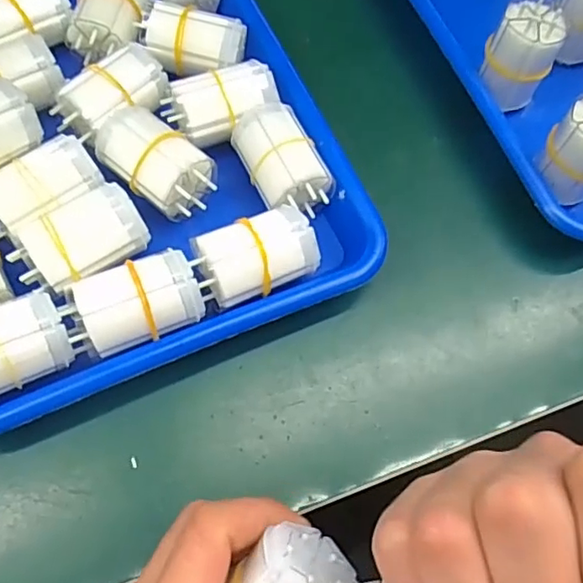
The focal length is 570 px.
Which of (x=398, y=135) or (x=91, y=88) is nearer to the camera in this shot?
(x=91, y=88)

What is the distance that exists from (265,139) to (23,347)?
0.160m

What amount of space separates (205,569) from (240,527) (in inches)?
0.75

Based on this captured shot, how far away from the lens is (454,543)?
141 mm

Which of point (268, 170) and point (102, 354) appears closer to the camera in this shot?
point (102, 354)

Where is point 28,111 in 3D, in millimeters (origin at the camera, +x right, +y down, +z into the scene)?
(-135, -93, 295)

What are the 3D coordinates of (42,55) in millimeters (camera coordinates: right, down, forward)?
(-142, -134, 325)

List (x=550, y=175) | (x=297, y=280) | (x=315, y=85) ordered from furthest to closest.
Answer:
1. (x=315, y=85)
2. (x=550, y=175)
3. (x=297, y=280)

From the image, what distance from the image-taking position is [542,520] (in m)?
0.132

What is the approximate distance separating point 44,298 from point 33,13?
185 millimetres

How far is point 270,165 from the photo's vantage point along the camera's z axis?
305 mm

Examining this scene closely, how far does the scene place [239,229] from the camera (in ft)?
0.930

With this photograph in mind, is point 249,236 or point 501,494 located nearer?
point 501,494

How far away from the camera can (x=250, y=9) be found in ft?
1.189

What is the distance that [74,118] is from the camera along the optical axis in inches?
12.18

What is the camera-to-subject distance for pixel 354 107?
372 millimetres

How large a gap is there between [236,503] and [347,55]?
0.307m

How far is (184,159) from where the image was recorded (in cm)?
29.7

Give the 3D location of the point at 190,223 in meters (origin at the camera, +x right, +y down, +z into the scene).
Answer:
(-0.057, -0.038, 0.320)

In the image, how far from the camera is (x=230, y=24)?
1.123ft

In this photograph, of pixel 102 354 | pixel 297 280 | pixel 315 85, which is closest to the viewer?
pixel 102 354

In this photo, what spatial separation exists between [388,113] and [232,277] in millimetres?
171

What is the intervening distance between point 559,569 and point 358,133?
0.286 m
